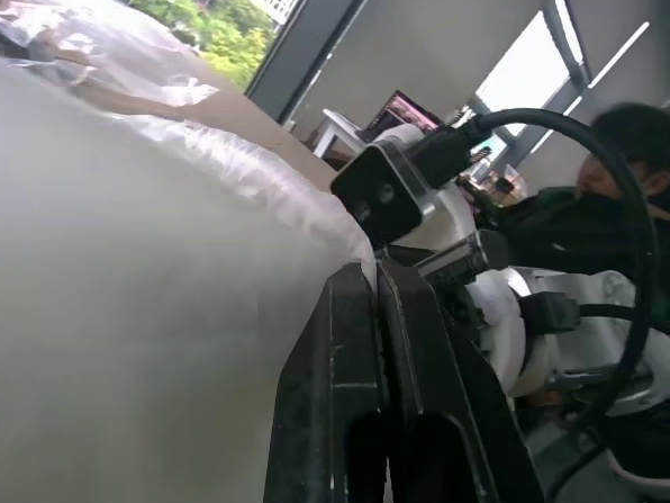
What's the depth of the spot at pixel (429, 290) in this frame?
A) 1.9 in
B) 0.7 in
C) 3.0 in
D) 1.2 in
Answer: C
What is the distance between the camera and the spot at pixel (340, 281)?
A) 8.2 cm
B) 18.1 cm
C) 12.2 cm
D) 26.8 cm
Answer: A
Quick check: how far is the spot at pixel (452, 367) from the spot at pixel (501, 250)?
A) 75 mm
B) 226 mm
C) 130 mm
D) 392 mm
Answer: C
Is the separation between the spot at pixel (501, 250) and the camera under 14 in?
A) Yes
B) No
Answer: A
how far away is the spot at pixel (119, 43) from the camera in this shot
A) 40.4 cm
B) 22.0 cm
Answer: A
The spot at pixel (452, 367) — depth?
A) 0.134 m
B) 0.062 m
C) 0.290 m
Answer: B
